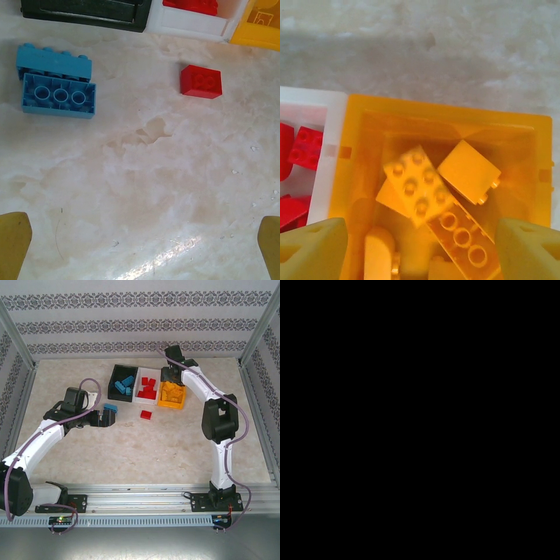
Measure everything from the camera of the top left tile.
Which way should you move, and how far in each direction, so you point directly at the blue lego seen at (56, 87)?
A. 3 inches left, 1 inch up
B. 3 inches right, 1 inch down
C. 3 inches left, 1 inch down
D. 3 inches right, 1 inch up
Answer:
A.
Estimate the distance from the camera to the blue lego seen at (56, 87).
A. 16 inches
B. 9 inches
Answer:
B.
